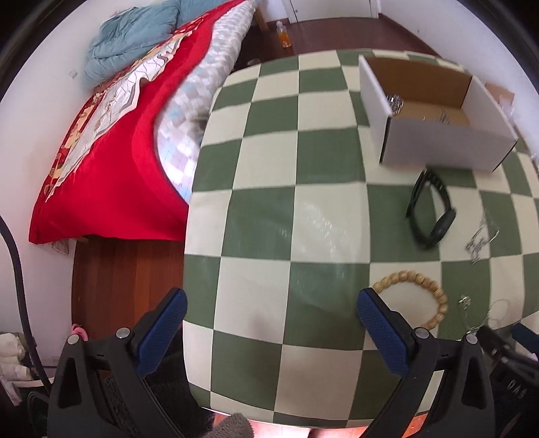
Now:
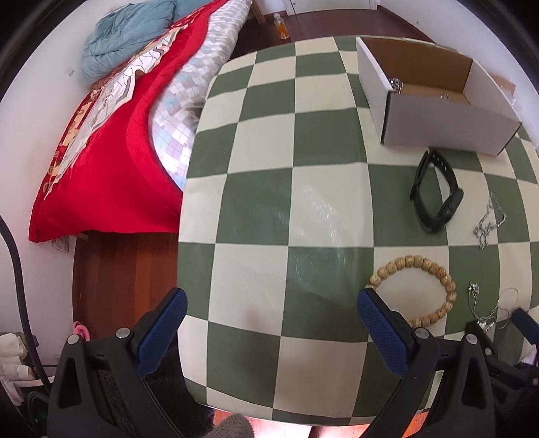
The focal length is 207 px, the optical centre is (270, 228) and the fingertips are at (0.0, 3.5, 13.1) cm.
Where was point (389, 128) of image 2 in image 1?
[388, 150]
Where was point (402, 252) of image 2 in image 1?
[396, 268]
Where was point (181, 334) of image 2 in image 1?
[186, 341]
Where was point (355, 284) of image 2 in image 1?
[352, 297]
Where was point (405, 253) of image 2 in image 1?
[399, 269]
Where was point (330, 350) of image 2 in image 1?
[328, 358]
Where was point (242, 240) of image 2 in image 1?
[246, 254]
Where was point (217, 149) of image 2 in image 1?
[222, 164]
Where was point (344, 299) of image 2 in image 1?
[342, 310]
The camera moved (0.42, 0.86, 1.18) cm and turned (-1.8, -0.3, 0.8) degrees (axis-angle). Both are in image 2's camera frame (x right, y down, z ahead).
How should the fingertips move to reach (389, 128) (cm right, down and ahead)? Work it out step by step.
In image 1: (388, 150)
Lens distortion: too large to triangulate
Depth ≈ 14.6 cm
Right of the camera ≈ 10.5 cm
Down from the camera ≈ -8.8 cm
From the fingertips = (right, down, depth) - fingertips = (10.5, -8.8, 14.6) - (0.0, 3.5, 13.1) = (10.5, -12.3, 1.5) cm
Between the fingers? no
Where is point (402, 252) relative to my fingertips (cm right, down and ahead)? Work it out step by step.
In image 1: (396, 268)
Lens distortion: too large to triangulate
Depth ≈ 14.2 cm
Right of the camera ≈ 10.6 cm
Down from the camera ≈ 2.0 cm
From the fingertips = (right, down, depth) - fingertips = (10.6, 2.0, 14.2) - (0.0, 3.5, 13.1) = (10.6, -1.5, 1.1) cm
Between the fingers? no
